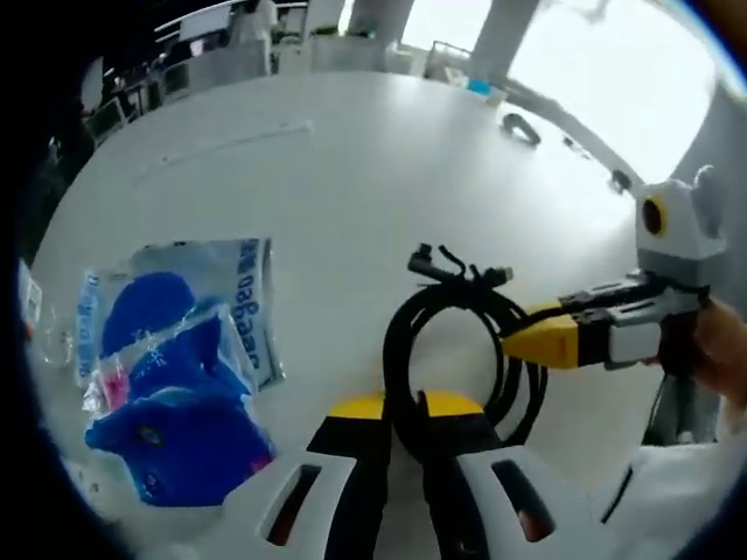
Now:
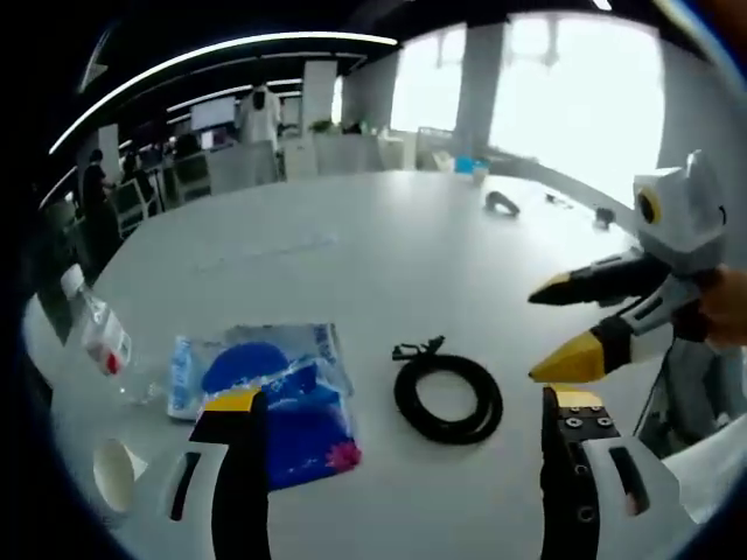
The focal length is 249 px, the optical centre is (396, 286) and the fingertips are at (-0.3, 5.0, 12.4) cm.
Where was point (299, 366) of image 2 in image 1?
[196, 320]
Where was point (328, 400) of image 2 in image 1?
[228, 402]
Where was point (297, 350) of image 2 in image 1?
[208, 284]
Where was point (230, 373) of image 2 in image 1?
[129, 323]
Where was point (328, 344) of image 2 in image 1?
[254, 276]
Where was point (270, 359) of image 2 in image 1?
[174, 300]
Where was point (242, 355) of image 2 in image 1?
[144, 292]
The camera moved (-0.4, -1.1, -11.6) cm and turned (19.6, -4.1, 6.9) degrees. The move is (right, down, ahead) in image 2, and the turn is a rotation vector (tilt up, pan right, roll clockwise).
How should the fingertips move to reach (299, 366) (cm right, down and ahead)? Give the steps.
Match in image 1: (196, 320)
Lens distortion: too large to triangulate
Depth ~ 20.8 cm
Right of the camera ~ -9.0 cm
Down from the camera ~ 7.4 cm
Offset = (right, down, depth) - fingertips = (-9.0, 7.4, 20.8) - (-0.3, 5.0, 12.4) = (-8.7, 2.4, 8.4) cm
If I closed now, would that point be between the fingertips? no
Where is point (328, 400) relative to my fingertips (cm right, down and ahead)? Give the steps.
Match in image 1: (228, 402)
Lens distortion: large, but it has little effect on this depth
Corrected for the turn = (228, 402) rotated by (-19.6, 4.1, -6.9) degrees = (235, 547)
Shift in y = 547 - 400 = 147 px
Pixels from centre = 547 - 286 = 261 px
Depth = (focal length * move down - pixels from centre * move ahead) / shift = (249 * (-1.1) - 261 * (-11.6)) / 147 = (-273.9 - (-3027.6)) / 147 = 2753.7 / 147 = 18.7 cm
Right of the camera ~ -5.8 cm
Down from the camera ~ 9.5 cm
Offset = (right, down, depth) - fingertips = (-5.8, 9.5, 18.7) - (-0.3, 5.0, 12.4) = (-5.5, 4.5, 6.3) cm
If I closed now, would that point be between the fingertips? no
